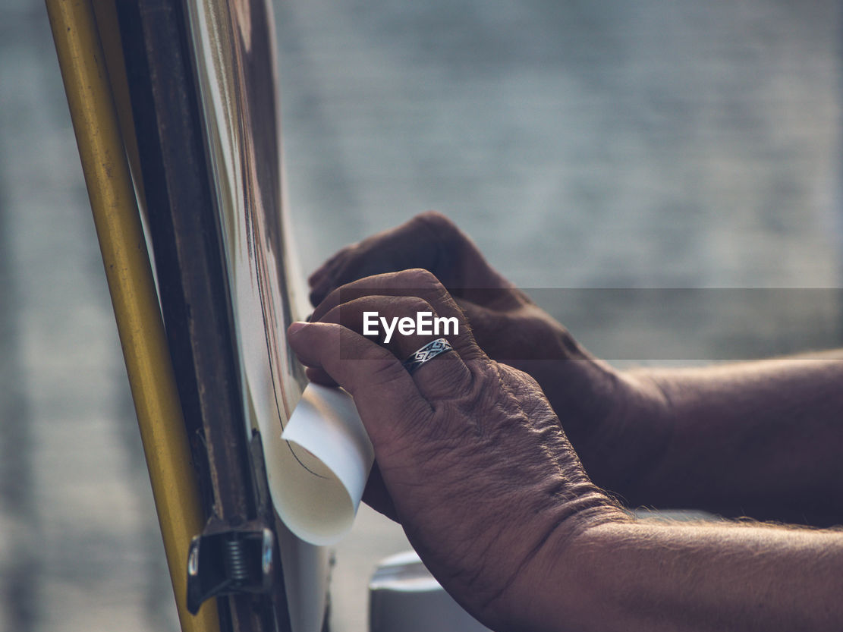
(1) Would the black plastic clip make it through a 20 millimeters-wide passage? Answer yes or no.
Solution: No.
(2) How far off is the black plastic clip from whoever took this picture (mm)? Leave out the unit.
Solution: 457
